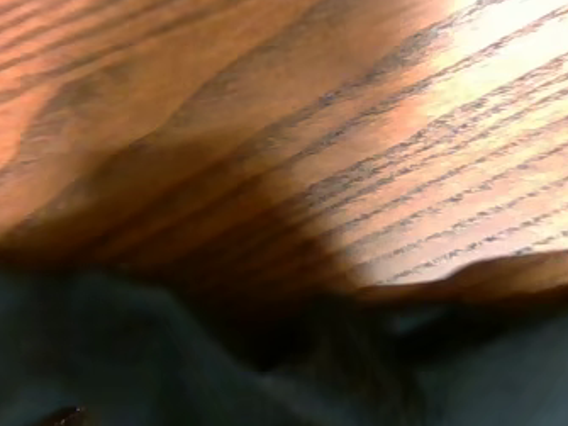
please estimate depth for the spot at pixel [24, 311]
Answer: I'd estimate 16.7 centimetres.
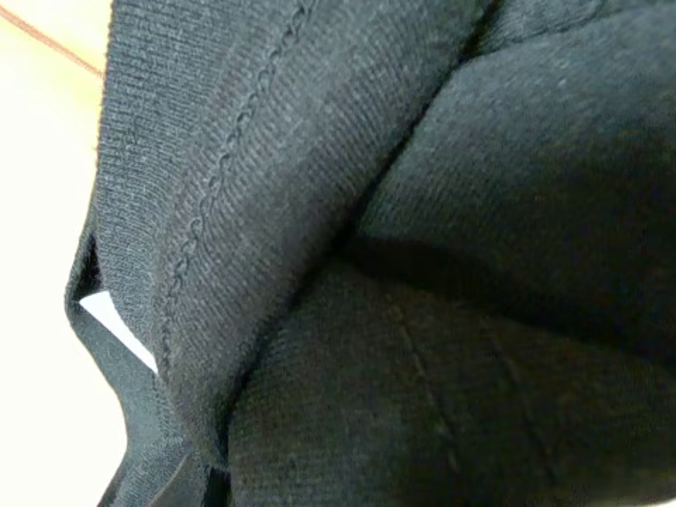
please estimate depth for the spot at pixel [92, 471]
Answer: I'd estimate 52.0 centimetres.
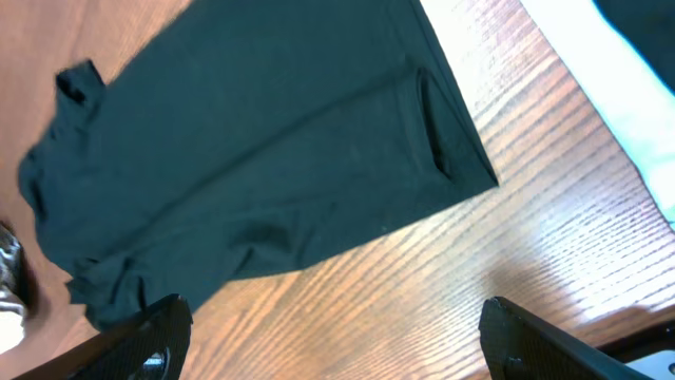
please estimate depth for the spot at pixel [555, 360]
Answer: I'd estimate 6.4 centimetres.
